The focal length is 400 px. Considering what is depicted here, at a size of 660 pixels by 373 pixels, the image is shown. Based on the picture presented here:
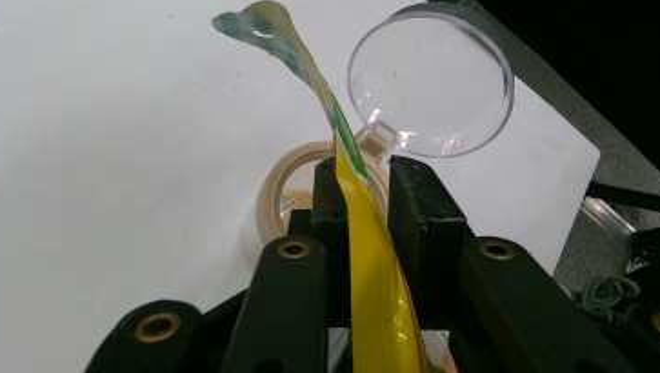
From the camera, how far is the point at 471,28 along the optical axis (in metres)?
0.162

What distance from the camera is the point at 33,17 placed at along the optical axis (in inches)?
11.23

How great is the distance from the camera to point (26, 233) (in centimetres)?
24.3

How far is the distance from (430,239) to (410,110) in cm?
14.3

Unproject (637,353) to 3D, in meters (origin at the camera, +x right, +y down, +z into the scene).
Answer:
(0.048, 0.026, 0.061)

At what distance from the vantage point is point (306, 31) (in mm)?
360

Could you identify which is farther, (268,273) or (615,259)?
(615,259)

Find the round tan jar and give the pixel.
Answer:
[286, 201]

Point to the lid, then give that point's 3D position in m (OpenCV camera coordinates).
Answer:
(431, 79), at (0.051, -0.053, 0.196)

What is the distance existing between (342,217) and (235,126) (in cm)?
24.0

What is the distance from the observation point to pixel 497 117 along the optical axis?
0.181 m

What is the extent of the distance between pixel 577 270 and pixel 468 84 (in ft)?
4.617

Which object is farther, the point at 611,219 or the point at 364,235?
the point at 611,219

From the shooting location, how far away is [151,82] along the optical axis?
0.978ft

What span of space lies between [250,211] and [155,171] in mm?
72

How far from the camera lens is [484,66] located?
0.570 ft

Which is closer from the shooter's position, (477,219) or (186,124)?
(186,124)

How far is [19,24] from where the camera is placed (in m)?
0.280

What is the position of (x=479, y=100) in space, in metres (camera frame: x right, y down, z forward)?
(0.070, -0.040, 0.185)
